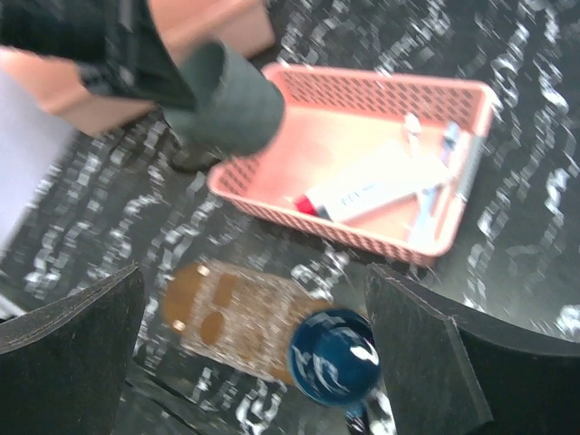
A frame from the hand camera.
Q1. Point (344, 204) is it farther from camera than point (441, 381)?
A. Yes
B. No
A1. A.

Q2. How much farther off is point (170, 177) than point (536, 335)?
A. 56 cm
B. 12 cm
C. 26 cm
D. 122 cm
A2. A.

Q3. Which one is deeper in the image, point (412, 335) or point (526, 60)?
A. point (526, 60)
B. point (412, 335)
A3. A.

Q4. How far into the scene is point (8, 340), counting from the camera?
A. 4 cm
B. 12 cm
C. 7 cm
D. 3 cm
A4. C.

